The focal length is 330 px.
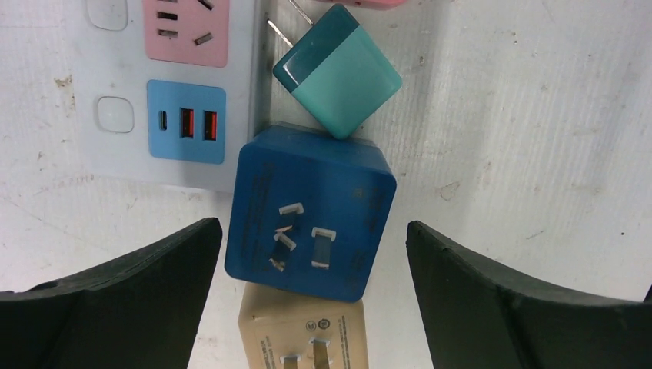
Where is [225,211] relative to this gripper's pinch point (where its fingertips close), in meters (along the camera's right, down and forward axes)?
(-0.052, -0.004, 0.043)

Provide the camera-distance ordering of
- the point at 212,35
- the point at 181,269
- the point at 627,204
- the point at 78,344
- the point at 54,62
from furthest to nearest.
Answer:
the point at 627,204
the point at 54,62
the point at 212,35
the point at 181,269
the point at 78,344

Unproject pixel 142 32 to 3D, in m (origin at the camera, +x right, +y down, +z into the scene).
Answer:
(-0.073, -0.063, 0.132)

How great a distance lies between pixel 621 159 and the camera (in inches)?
7.28

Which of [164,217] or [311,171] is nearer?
[311,171]

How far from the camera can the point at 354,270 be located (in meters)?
0.136

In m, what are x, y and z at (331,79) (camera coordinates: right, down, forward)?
(0.003, -0.047, 0.143)

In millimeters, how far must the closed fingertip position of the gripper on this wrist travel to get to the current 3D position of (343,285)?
29

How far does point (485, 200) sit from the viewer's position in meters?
0.192

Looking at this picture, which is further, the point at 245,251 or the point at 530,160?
the point at 530,160

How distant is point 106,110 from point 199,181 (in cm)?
4.9

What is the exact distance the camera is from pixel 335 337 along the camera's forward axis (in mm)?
150

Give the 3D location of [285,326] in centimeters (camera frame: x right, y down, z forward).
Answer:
(-1.7, 6.1, 14.6)

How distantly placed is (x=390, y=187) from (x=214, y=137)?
81 mm

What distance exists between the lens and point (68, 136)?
0.578 feet

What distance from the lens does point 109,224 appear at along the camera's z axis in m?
0.194

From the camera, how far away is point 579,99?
0.173m

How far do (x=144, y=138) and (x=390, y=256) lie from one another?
0.486 feet

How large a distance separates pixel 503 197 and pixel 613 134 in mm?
66

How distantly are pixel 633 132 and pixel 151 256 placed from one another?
0.240m

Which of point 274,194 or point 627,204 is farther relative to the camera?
point 627,204

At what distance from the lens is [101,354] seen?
7.2 cm

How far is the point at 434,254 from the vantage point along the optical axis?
11.0 centimetres

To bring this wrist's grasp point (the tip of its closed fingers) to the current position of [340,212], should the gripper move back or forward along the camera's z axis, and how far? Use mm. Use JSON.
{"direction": "back", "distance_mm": 22}

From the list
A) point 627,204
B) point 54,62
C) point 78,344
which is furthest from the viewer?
point 627,204

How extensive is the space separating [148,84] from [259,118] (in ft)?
0.159

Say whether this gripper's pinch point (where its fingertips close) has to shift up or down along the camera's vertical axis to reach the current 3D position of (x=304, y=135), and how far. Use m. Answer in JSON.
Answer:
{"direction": "up", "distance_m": 0.042}
